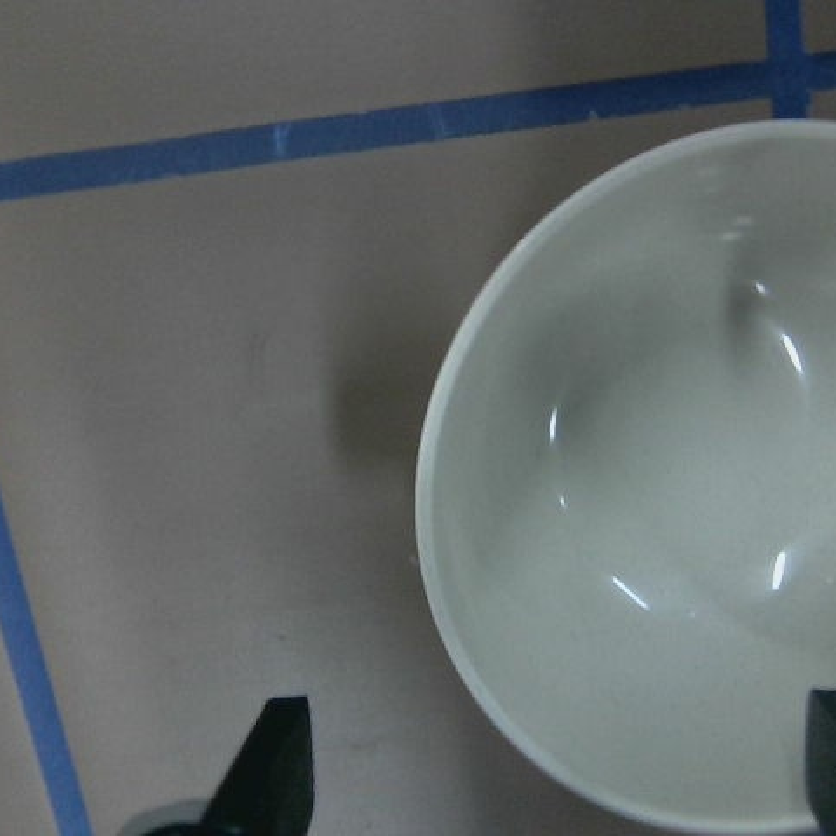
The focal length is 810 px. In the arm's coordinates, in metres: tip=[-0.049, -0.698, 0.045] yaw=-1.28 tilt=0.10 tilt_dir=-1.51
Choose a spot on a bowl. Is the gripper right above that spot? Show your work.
Bowl: pixel (732, 465)
Spot straight below the gripper: (521, 615)
Gap right in the image ≈ 0.056 m
Gap up in the image ≈ 0.037 m
Image right, in the arm's axes = (cos(yaw), sin(yaw)) = (cos(-1.28), sin(-1.28)) = (0.287, -0.958)
Image up, in the arm's axes = (-sin(yaw), cos(yaw)) = (0.958, 0.287)
Move = gap right × image right + gap up × image up = 0.056 × (0.287, -0.958) + 0.037 × (0.958, 0.287) = (0.052, -0.043) m
New position = tip + move = (-0.049, -0.698) + (0.052, -0.043) = (0.003, -0.741) m
Length of the move = √(0.052² + (-0.043)²) = 0.067 m
Lined up (within 0.02 m)? 0.067 ≥ 0.02, so no
